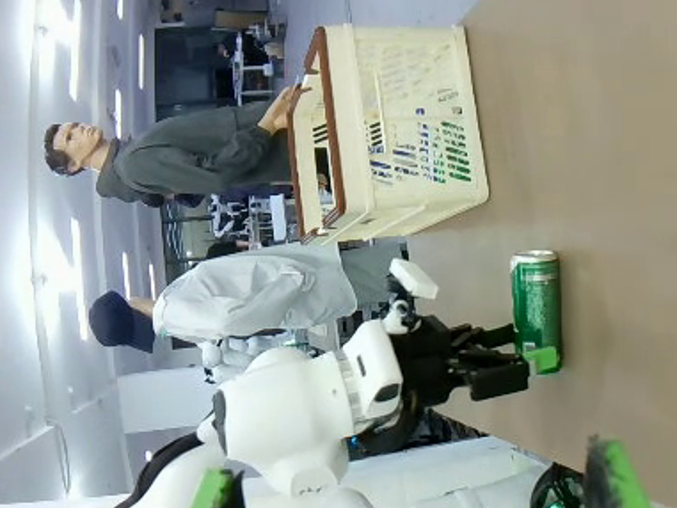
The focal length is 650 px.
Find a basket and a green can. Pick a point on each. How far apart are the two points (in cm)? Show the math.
Basket: pixel (381, 111), depth ~ 78.9 cm
Green can: pixel (535, 270), depth ~ 66.4 cm
Offset across the image ~ 26.7 cm
Depth offset = 78.9 - 66.4 = 12.5 cm
Straight-line distance = sqrt(offset across the image**2 + depth offset**2) = sqrt(26.7**2 + 12.5**2) = 29.5 cm
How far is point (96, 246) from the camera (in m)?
4.932
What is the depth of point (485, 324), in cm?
90.2
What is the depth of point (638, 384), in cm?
57.1
